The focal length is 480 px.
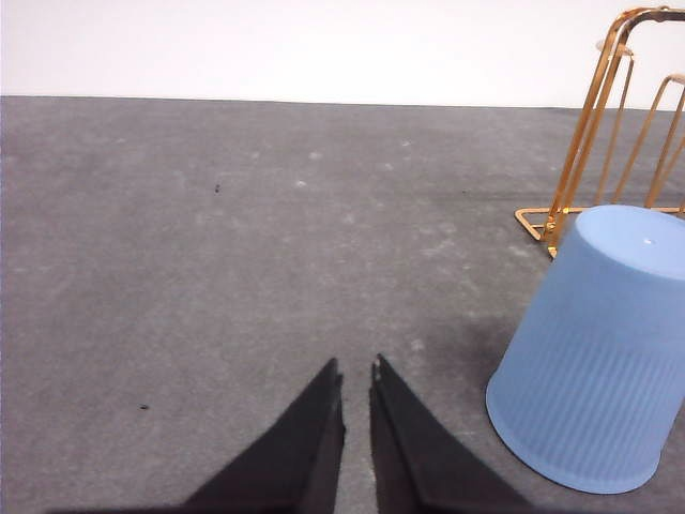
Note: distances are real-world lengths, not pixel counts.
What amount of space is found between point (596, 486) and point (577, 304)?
0.09 metres

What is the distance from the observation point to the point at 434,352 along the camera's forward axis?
286 millimetres

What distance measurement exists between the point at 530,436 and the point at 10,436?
240 mm

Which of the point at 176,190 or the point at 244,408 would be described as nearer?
the point at 244,408

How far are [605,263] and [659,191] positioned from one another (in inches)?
15.53

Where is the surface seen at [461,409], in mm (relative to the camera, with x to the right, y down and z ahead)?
(55, 80, 254)

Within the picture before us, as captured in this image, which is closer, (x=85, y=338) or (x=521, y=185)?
(x=85, y=338)

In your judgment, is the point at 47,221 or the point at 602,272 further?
the point at 47,221

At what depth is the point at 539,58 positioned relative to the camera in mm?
688

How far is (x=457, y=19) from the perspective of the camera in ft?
2.13

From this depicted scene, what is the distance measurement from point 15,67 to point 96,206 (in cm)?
37.8

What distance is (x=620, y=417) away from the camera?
7.93 inches

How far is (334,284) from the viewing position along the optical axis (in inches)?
13.23

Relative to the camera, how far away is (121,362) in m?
0.27

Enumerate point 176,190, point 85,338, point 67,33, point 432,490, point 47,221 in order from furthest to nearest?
point 67,33 > point 176,190 > point 47,221 > point 85,338 > point 432,490

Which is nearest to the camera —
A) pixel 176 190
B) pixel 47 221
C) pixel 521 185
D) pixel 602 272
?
pixel 602 272

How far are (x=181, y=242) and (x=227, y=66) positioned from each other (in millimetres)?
380

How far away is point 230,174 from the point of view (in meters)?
0.48

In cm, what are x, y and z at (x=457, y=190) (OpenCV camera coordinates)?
(9.9, -6.5, 47.8)

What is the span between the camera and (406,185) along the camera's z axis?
0.48 m

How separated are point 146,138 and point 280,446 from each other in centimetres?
53.3

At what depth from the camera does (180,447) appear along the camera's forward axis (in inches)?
8.85

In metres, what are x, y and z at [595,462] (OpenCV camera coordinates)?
(0.105, 0.090, 0.214)
